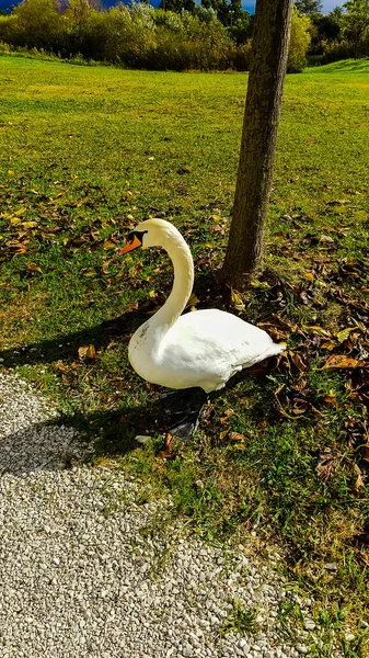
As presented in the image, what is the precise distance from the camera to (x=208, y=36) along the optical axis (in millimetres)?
27438

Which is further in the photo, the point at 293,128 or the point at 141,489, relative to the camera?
the point at 293,128

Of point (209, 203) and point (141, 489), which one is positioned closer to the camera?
point (141, 489)

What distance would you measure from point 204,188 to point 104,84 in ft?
43.7

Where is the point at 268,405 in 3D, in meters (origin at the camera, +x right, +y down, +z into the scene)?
(0.69, 0.62, 3.69)

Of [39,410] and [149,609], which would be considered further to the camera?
[39,410]

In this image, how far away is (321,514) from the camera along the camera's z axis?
9.71 ft

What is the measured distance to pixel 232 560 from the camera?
2701 millimetres

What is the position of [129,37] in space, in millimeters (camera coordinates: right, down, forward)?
(-3326, -17659, 27375)

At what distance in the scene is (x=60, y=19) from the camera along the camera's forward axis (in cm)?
3234

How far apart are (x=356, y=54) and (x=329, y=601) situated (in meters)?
43.1

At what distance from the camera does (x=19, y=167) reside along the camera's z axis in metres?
8.72

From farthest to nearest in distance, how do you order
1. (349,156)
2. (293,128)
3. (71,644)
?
(293,128)
(349,156)
(71,644)

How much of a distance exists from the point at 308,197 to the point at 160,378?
215 inches

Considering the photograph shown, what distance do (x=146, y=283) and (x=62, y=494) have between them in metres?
2.60

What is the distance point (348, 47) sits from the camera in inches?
1479

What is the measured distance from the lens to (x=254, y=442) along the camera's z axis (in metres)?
3.41

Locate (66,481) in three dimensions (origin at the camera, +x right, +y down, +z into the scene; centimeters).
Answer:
(-83, 107, 315)

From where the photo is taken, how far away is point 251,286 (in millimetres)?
4555

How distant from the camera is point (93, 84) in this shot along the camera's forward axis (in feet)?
59.4

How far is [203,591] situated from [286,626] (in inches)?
18.7

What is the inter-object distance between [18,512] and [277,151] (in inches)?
360

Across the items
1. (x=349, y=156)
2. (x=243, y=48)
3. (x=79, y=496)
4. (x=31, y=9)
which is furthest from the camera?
(x=31, y=9)
